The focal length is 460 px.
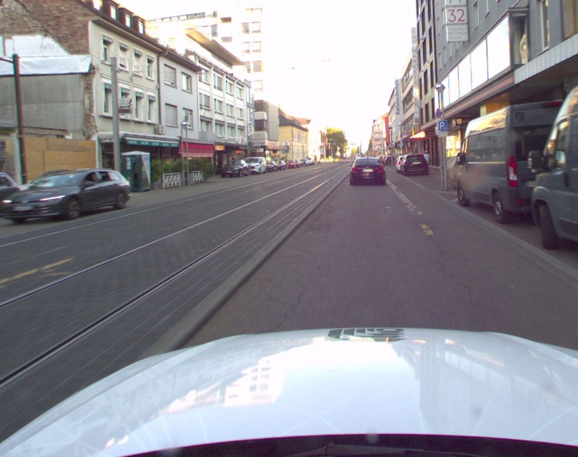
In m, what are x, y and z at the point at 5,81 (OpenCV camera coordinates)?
(-16.67, -8.81, 29.59)

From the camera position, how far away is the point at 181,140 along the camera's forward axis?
37642 mm

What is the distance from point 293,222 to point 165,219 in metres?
3.76

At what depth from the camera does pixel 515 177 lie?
28.0ft

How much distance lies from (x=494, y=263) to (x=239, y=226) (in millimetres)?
5723

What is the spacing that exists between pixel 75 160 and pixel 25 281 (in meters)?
23.4

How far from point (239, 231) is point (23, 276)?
380 centimetres

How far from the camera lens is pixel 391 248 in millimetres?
7517

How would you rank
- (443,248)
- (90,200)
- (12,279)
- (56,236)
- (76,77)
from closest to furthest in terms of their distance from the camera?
(12,279)
(443,248)
(56,236)
(90,200)
(76,77)

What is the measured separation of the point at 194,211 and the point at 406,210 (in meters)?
6.22

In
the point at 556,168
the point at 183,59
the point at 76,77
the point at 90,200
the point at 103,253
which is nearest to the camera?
the point at 556,168

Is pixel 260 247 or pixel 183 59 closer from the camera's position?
pixel 260 247

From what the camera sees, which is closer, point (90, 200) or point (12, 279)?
point (12, 279)

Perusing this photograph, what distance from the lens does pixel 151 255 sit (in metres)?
7.82

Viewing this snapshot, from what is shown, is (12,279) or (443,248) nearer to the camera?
(12,279)

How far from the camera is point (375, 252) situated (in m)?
7.27

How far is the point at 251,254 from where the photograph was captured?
7.28 metres

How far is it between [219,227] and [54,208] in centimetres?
649

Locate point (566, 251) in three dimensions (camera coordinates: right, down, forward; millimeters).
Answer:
(4123, 372, 6465)

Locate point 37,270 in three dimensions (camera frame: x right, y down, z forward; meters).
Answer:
(-3.43, 0.51, 7.31)

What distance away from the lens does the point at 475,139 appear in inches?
419

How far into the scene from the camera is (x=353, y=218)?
11.3 m

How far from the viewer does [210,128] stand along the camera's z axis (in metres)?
50.9
